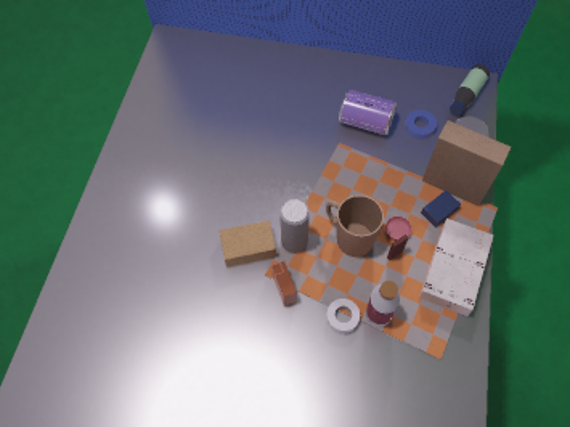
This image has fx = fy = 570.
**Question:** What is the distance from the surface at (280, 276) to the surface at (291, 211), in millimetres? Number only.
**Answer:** 126

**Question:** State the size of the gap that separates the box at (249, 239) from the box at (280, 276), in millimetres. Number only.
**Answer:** 33

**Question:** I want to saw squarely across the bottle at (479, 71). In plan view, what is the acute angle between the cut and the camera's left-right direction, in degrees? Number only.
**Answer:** 36

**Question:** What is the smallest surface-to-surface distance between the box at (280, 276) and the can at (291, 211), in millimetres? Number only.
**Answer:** 39

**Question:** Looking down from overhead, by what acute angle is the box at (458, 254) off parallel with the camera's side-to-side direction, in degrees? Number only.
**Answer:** 67

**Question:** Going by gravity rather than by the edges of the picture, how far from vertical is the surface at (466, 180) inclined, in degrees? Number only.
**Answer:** 0

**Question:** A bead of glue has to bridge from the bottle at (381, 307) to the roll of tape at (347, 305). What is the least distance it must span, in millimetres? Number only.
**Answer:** 13

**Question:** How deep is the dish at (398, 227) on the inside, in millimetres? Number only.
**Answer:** 8

